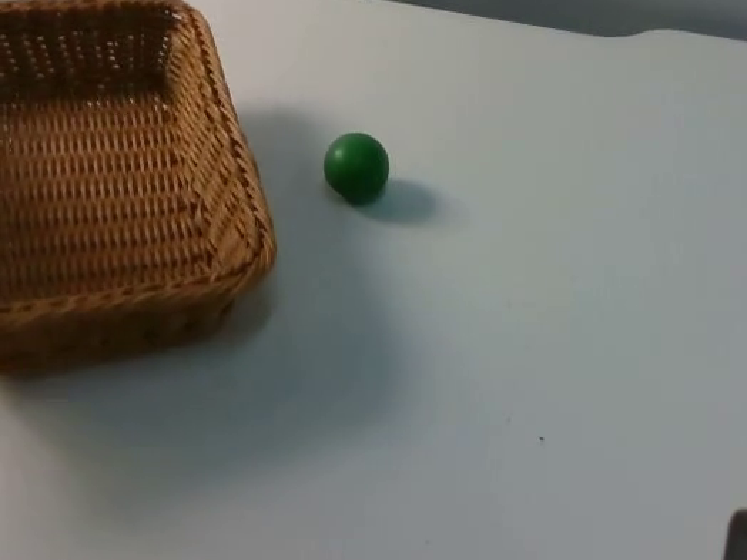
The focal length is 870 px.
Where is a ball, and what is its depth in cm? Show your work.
Pixel: (354, 166)
Endpoints: (332, 142), (382, 192)
Size in pixels = sqrt((382 - 332)^2 + (192 - 142)^2) = 71 px
Physical size: about 4.6 cm
Distance = focal length * physical size / size in pixels = 870 * 4.6 / 71 = 56.4 cm
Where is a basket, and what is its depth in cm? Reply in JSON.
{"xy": [116, 183], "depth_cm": 57.6}
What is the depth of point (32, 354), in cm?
44.5
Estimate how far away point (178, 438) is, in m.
0.457
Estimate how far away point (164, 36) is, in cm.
61.3
